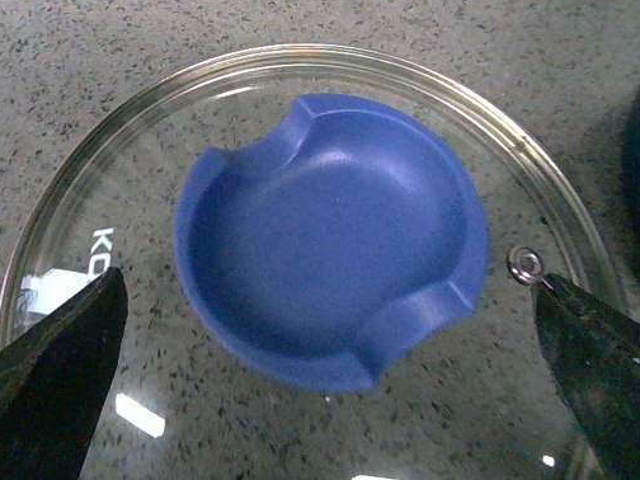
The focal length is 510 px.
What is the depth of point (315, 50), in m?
0.182
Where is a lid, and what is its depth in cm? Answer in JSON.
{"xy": [466, 406], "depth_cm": 13.0}
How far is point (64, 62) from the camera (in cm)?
18.2
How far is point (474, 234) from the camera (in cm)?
9.2
